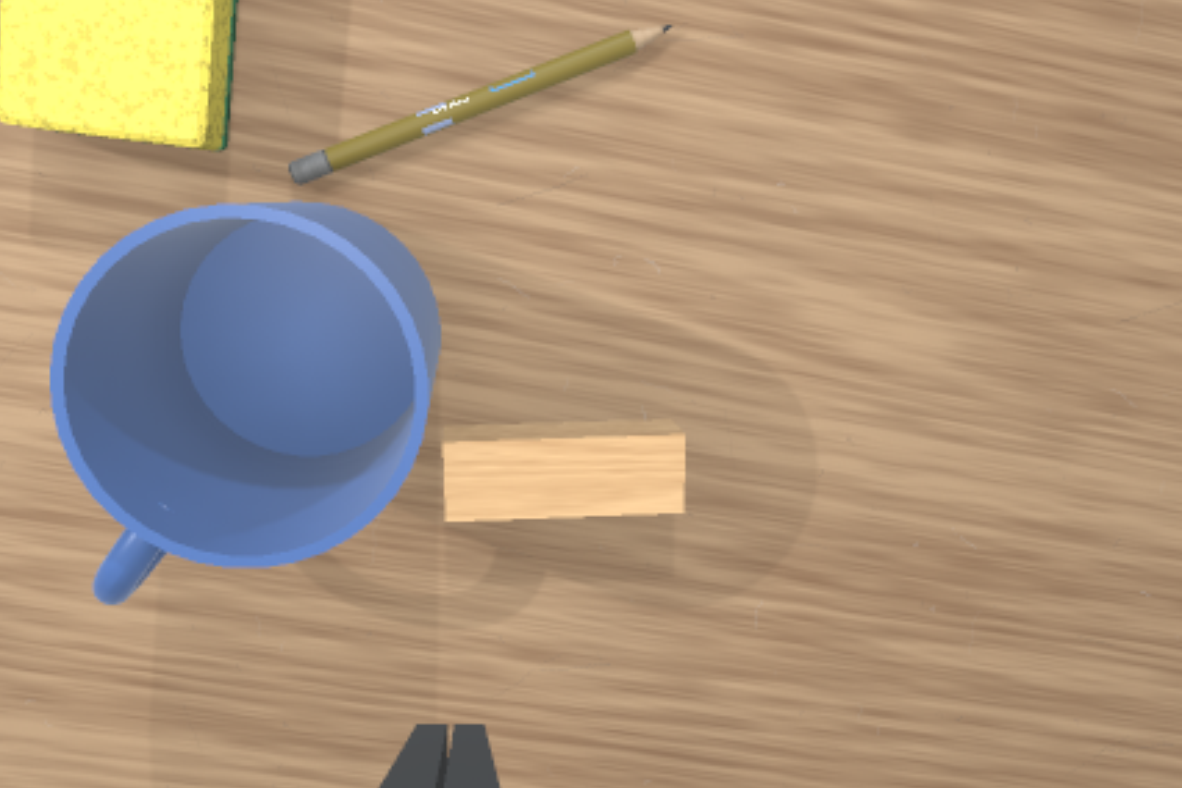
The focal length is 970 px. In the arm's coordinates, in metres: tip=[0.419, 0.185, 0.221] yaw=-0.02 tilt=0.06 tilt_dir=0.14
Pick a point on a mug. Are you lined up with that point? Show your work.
Mug: at (245, 384)
Spot straight below the gripper: (463, 415)
Offset right in the picture ≈ -0.069 m
Offset up in the picture ≈ 0.012 m
Picture right, in the arm's axes = (cos(yaw), sin(yaw)) = (cos(-0.02), sin(-0.02)) = (1.000, -0.020)
Picture up, in the arm's axes = (-sin(yaw), cos(yaw)) = (0.020, 1.000)
Move = offset right * picture right + offset up * picture up = -0.069 * (1.000, -0.020) + 0.012 * (0.020, 1.000) = (-0.069, 0.013) m
Goal = tip + move = (0.419, 0.185) + (-0.069, 0.013) = (0.350, 0.198) m
Length of the move = sqrt((-0.069)^2 + 0.013^2) = 0.070 m
Lined up (within 0.02 m)? 0.070 >= 0.02, so no
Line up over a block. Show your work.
Block: at (564, 470)
Spot straight below the gripper: (463, 415)
Offset right in the picture ≈ 0.031 m
Offset up in the picture ≈ -0.013 m
Picture right, in the arm's axes = (cos(yaw), sin(yaw)) = (cos(-0.02), sin(-0.02)) = (1.000, -0.020)
Picture up, in the arm's axes = (-sin(yaw), cos(yaw)) = (0.020, 1.000)
Move = offset right * picture right + offset up * picture up = 0.031 * (1.000, -0.020) + (-0.013) * (0.020, 1.000) = (0.031, -0.014) m
Goal = tip + move = (0.419, 0.185) + (0.031, -0.014) = (0.450, 0.171) m
Length of the move = sqrt(0.031^2 + (-0.014)^2) = 0.034 m
Lined up already (within 0.02 m)? 0.034 >= 0.02, so no
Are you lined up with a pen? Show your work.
Pen: at (473, 104)
Spot straight below the gripper: (463, 415)
Offset right in the picture ≈ 0.004 m
Offset up in the picture ≈ 0.098 m
Picture right, in the arm's axes = (cos(yaw), sin(yaw)) = (cos(-0.02), sin(-0.02)) = (1.000, -0.020)
Picture up, in the arm's axes = (-sin(yaw), cos(yaw)) = (0.020, 1.000)
Move = offset right * picture right + offset up * picture up = 0.004 * (1.000, -0.020) + 0.098 * (0.020, 1.000) = (0.006, 0.098) m
Goal = tip + move = (0.419, 0.185) + (0.006, 0.098) = (0.425, 0.283) m
Length of the move = sqrt(0.006^2 + 0.098^2) = 0.098 m
Lined up (within 0.02 m)? 0.098 >= 0.02, so no
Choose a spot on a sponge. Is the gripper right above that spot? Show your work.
Sponge: at (120, 1)
Spot straight below the gripper: (463, 415)
Offset right in the picture ≈ -0.090 m
Offset up in the picture ≈ 0.123 m
Picture right, in the arm's axes = (cos(yaw), sin(yaw)) = (cos(-0.02), sin(-0.02)) = (1.000, -0.020)
Picture up, in the arm's axes = (-sin(yaw), cos(yaw)) = (0.020, 1.000)
Move = offset right * picture right + offset up * picture up = -0.090 * (1.000, -0.020) + 0.123 * (0.020, 1.000) = (-0.088, 0.125) m
Goal = tip + move = (0.419, 0.185) + (-0.088, 0.125) = (0.331, 0.310) m
Length of the move = sqrt((-0.088)^2 + 0.125^2) = 0.153 m
Lined up (within 0.02 m)? 0.153 >= 0.02, so no
